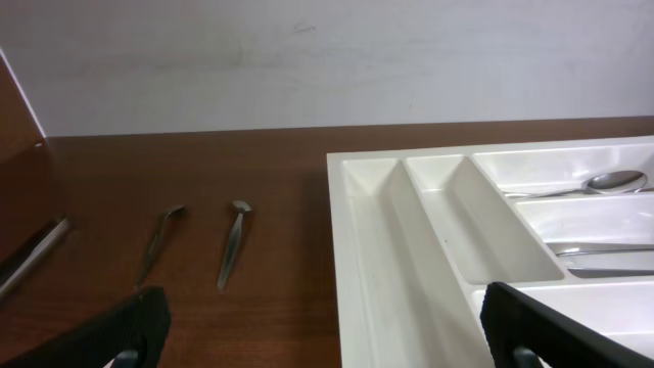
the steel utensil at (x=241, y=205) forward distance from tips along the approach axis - 29.1 cm
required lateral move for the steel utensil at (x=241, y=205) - Left
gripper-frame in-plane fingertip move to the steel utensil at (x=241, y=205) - Left: 10.9 cm, down: 13.5 cm
